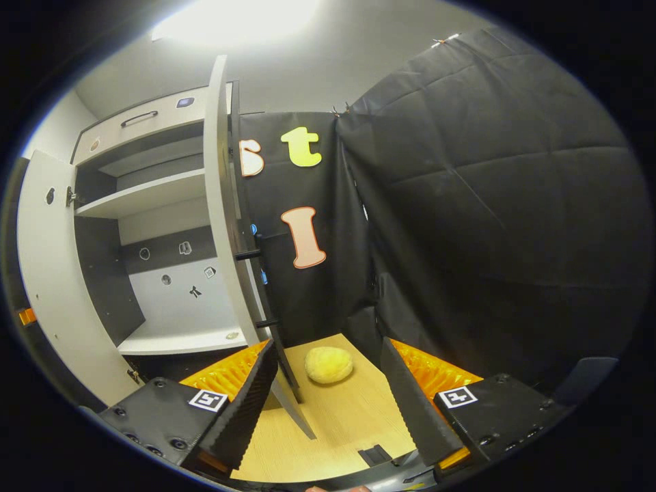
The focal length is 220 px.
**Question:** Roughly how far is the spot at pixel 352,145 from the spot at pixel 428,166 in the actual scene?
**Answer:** approximately 52.4 cm

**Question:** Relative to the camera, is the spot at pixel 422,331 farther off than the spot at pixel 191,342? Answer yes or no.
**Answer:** yes

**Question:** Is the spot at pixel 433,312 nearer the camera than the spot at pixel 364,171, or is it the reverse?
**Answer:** the spot at pixel 433,312

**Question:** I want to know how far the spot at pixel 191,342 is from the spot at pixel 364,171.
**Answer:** approximately 106.1 cm

